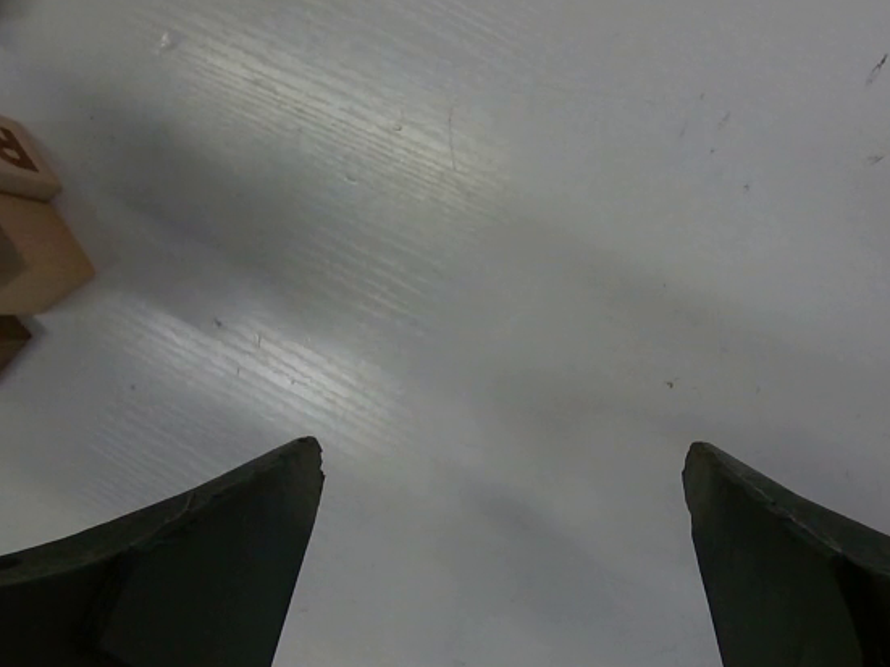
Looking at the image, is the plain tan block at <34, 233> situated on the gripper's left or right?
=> left
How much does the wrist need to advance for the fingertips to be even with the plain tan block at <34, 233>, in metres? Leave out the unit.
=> 0.090
